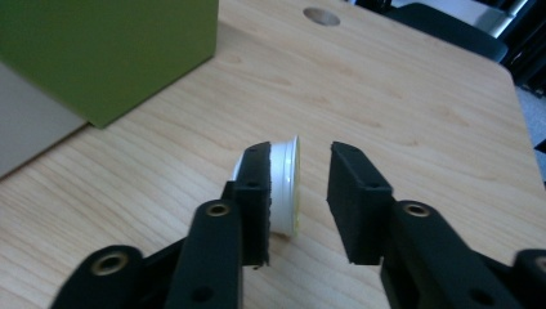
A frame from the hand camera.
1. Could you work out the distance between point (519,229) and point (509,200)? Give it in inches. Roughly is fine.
That's roughly 1 in.
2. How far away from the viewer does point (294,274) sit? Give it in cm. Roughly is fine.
Its depth is about 14 cm.
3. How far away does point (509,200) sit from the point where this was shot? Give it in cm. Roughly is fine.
Somewhere near 21 cm.
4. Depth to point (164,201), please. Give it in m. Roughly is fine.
I'd say 0.15 m.
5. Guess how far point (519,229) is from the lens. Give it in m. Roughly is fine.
Around 0.19 m.
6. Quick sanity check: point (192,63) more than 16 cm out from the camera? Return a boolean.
True
